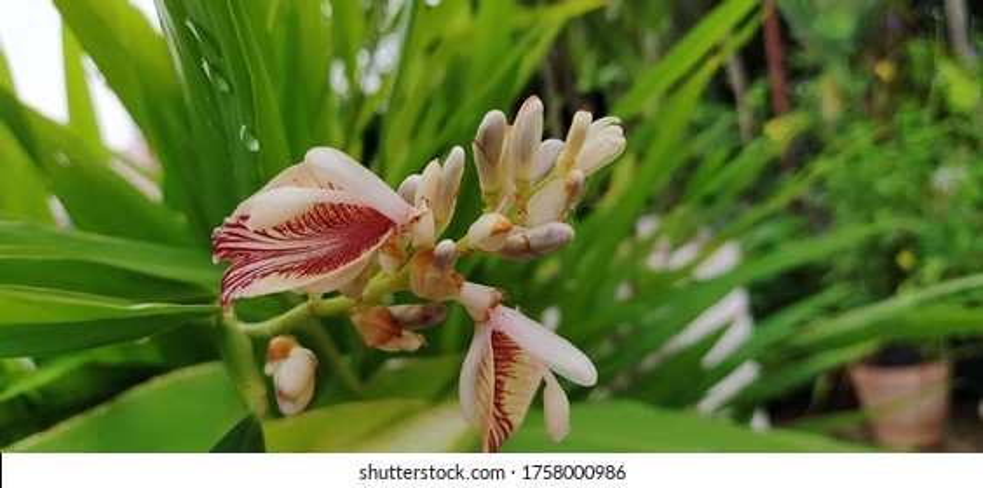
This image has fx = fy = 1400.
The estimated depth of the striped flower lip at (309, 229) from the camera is 34.6 centimetres.
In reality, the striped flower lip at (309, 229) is 3.2 centimetres wide.
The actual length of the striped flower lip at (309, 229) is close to 4.7 centimetres.
